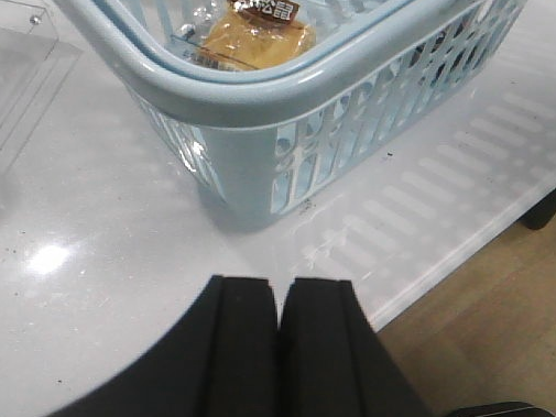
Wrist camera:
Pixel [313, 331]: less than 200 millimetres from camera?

yep

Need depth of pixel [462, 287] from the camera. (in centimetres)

approximately 118.2 centimetres

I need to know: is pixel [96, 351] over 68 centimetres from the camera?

nope

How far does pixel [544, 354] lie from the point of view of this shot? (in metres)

approximately 1.115 metres

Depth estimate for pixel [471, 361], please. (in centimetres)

approximately 111.1 centimetres

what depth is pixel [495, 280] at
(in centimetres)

approximately 118.9 centimetres

